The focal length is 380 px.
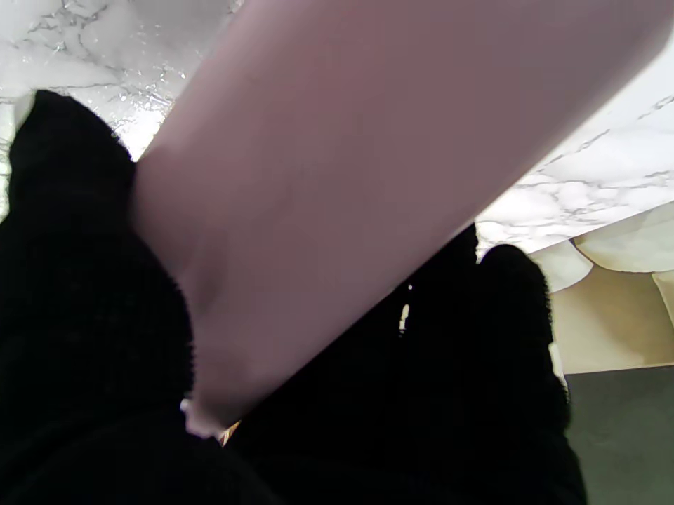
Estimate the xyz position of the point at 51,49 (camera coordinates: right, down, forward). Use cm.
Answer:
(-14.5, -10.3, 19.4)

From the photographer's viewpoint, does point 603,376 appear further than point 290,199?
Yes

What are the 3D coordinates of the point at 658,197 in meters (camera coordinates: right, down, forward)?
(0.273, -0.046, 0.328)

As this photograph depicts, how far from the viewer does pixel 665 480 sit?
39.9 centimetres

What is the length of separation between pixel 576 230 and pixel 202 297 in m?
0.402

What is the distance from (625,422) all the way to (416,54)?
0.539m

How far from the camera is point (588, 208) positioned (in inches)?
13.67

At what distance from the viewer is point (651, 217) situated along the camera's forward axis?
0.455 meters

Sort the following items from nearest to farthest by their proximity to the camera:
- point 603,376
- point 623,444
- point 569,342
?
point 623,444, point 603,376, point 569,342

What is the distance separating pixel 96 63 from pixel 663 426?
0.605 m

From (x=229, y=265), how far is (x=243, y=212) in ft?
0.042

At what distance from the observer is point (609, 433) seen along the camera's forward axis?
445mm

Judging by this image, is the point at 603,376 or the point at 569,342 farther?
the point at 569,342

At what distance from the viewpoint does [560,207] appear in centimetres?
34.4

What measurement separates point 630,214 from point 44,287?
1.428ft

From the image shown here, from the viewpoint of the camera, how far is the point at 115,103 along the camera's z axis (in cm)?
22.8

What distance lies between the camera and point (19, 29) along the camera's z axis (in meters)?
0.183

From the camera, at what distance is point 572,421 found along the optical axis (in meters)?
0.474

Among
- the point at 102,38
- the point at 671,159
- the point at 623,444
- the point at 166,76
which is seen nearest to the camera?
the point at 102,38

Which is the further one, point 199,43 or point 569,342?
point 569,342

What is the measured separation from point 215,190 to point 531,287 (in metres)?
0.086

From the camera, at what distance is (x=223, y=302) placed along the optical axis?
0.292 ft

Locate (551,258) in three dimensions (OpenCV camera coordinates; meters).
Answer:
(0.298, 0.009, 0.536)
